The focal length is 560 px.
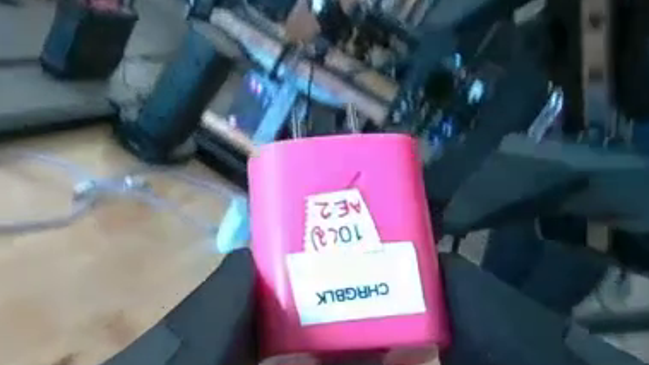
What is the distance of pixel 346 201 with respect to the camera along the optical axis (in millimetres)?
97

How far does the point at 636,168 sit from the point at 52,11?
150.90 inches

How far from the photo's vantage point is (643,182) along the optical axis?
19.6 centimetres

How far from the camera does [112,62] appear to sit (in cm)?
283.5

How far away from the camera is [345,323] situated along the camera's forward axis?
93 millimetres

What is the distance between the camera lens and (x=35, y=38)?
286.2cm

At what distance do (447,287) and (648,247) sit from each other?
6.20 inches

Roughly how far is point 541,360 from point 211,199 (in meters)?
0.543

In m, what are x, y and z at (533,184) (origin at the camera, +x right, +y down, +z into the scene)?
(0.069, 0.001, 0.190)

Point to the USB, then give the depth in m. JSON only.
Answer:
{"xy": [343, 256], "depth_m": 0.094}

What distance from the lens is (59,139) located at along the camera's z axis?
0.531 m

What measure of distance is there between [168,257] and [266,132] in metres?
1.813

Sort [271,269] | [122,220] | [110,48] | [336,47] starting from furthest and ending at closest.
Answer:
[110,48] → [336,47] → [122,220] → [271,269]

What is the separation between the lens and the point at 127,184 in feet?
1.726

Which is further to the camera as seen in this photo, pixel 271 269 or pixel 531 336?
pixel 271 269

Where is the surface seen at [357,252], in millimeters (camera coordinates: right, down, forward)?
(5, 12, 95)

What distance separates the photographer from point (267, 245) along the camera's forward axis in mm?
96

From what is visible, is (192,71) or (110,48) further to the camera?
(110,48)
